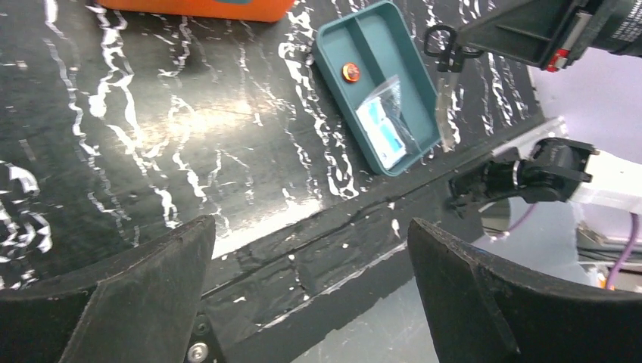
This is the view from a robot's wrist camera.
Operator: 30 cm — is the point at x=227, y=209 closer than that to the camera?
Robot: no
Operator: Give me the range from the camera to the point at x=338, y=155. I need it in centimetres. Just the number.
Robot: 43.7
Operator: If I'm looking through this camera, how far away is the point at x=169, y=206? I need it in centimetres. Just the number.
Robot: 33.7
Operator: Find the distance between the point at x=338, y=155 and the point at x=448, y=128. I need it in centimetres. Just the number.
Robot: 21.3
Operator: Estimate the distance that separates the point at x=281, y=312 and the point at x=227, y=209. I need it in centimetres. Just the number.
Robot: 14.0
